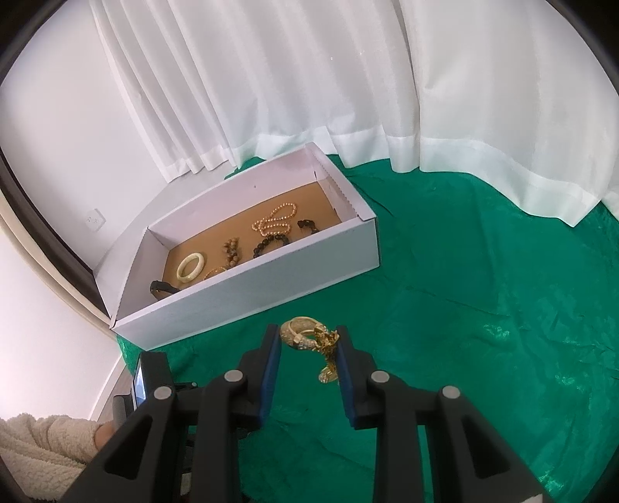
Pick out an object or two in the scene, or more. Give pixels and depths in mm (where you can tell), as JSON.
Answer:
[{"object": "bead string", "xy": [275, 221]}, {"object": "white box", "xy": [248, 286], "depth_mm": 317}, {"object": "gold bangle", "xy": [300, 333]}, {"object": "gold chain", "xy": [330, 366]}, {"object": "fleece sleeve", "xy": [43, 449]}, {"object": "phone screen", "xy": [139, 381]}]

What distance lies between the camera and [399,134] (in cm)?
41.7

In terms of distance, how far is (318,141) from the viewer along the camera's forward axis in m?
0.612

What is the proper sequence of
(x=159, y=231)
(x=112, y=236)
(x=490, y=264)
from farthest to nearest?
(x=112, y=236) > (x=159, y=231) > (x=490, y=264)

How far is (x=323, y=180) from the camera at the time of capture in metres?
0.466

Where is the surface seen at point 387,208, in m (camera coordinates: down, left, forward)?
(-0.109, -0.154, 0.425)

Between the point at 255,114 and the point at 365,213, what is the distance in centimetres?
60.1

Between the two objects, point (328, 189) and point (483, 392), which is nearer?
point (483, 392)

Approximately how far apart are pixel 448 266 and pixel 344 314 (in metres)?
0.173

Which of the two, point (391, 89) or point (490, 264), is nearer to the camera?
point (490, 264)

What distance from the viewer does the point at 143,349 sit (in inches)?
15.00

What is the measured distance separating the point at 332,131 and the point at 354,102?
92 millimetres

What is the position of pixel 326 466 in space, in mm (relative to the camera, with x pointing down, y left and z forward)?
(226, -23, 195)

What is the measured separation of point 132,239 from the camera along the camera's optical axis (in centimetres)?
79.1

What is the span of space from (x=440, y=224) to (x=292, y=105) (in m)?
0.490

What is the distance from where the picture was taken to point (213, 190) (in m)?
0.505

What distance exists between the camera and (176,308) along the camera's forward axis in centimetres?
31.4

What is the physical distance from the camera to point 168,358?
1.150 feet
